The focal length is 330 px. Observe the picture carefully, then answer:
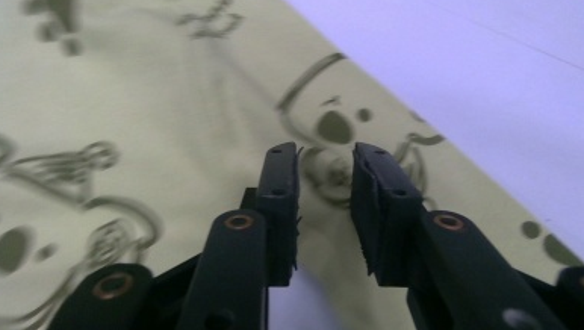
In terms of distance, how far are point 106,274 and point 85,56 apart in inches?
3.62

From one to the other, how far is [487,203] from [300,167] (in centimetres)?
6.6

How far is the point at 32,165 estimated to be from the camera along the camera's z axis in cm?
10.1

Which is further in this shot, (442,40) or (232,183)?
(442,40)

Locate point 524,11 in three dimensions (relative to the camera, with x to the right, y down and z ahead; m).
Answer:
(0.114, -0.076, 0.157)

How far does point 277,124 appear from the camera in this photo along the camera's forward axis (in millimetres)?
118

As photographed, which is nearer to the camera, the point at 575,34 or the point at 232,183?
the point at 232,183

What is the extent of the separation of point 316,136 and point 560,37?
0.14 meters

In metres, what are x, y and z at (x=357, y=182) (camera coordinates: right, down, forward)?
(0.019, 0.005, 0.094)

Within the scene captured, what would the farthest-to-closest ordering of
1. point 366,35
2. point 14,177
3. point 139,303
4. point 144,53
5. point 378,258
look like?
1. point 366,35
2. point 144,53
3. point 14,177
4. point 378,258
5. point 139,303

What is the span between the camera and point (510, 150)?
0.14 metres

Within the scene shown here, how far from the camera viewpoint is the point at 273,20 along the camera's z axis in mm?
136

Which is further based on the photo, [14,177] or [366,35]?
[366,35]

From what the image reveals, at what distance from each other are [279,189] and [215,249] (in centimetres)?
2.1

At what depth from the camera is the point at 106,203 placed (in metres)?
0.10

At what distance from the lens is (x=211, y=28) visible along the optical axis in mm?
130

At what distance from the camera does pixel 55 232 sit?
9.7 cm

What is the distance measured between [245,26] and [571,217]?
0.16 meters

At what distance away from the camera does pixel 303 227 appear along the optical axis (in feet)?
0.34

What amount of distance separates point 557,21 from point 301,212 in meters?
0.16

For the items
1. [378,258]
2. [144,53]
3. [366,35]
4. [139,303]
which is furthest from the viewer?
[366,35]

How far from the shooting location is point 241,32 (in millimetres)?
132

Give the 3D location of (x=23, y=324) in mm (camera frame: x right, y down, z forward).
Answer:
(-72, 43, 90)
